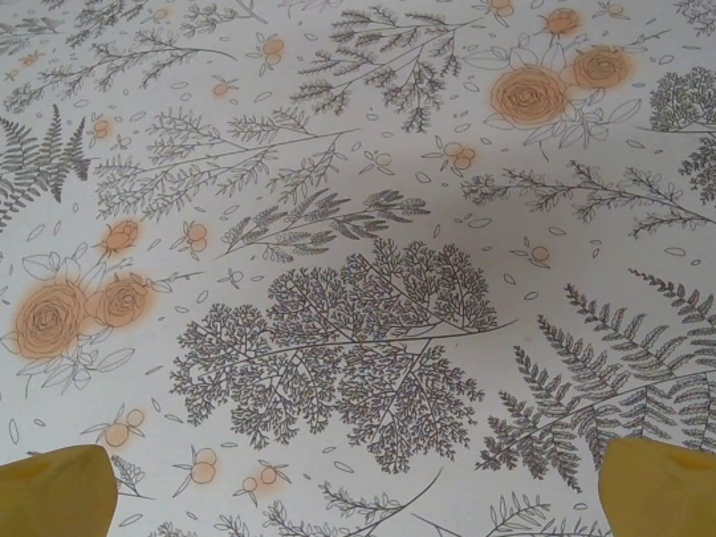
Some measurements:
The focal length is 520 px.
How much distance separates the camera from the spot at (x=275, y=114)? 0.300 meters
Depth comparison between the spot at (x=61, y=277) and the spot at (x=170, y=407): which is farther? the spot at (x=61, y=277)
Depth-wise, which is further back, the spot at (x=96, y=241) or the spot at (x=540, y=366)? the spot at (x=96, y=241)
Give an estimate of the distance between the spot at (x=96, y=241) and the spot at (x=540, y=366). 0.240 meters
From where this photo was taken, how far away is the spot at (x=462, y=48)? 0.298 meters
